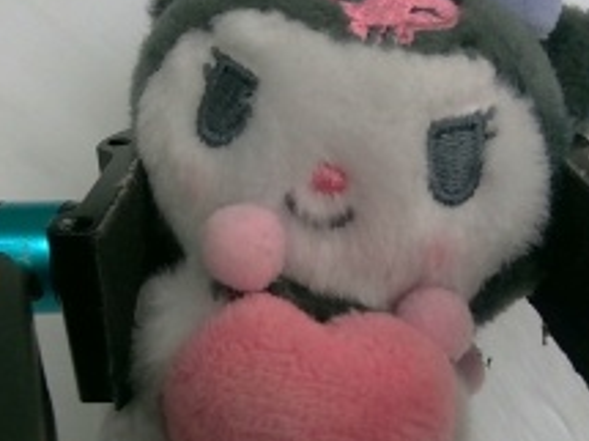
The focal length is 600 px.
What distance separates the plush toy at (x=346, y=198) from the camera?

77 millimeters

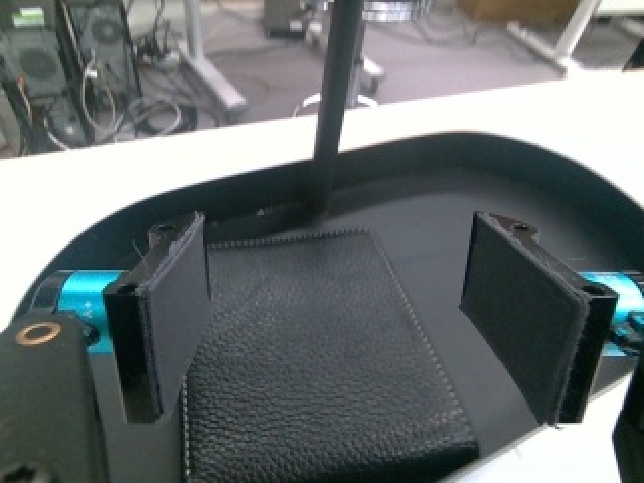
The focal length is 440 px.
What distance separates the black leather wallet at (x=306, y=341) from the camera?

180 millimeters

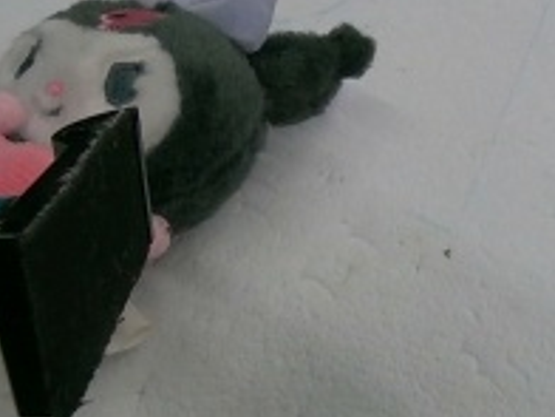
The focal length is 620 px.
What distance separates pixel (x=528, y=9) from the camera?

239 millimeters

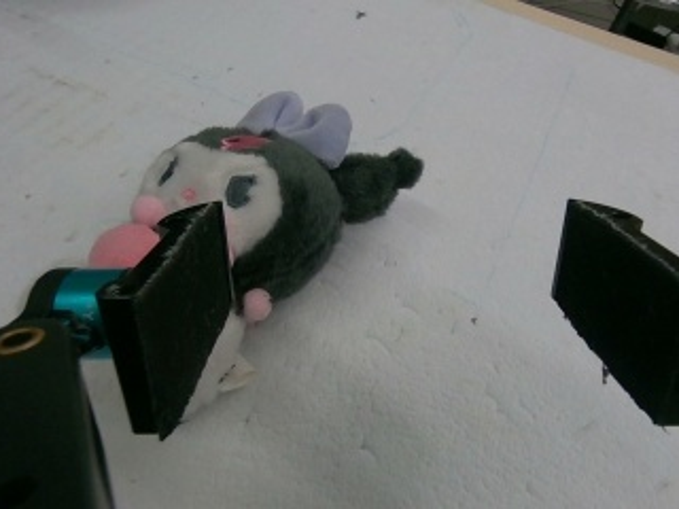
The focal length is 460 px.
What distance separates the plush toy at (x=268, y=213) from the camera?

137 millimeters

